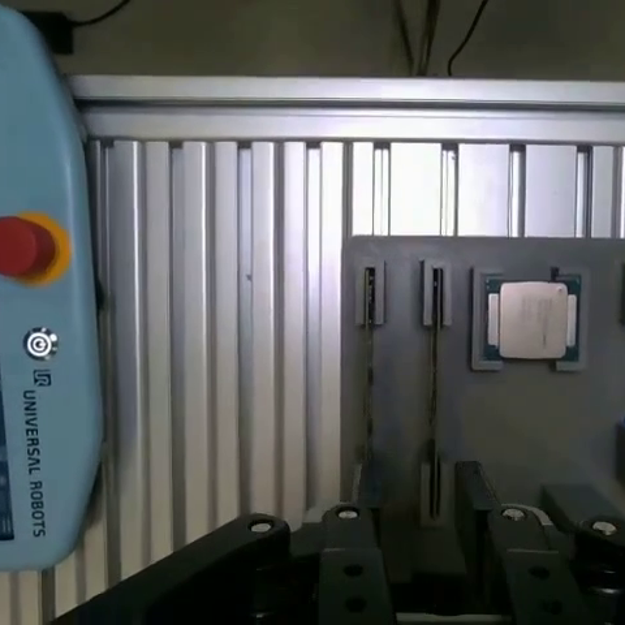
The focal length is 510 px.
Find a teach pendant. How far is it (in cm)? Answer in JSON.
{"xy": [29, 287], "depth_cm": 26.3}
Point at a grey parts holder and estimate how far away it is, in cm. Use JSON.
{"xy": [525, 429], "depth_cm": 29.8}
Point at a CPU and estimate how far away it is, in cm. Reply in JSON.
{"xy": [533, 319], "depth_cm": 28.1}
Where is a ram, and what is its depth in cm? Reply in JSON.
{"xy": [431, 391], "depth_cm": 29.6}
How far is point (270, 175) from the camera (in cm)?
30.0
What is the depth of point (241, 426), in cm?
30.7
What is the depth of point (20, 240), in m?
0.243
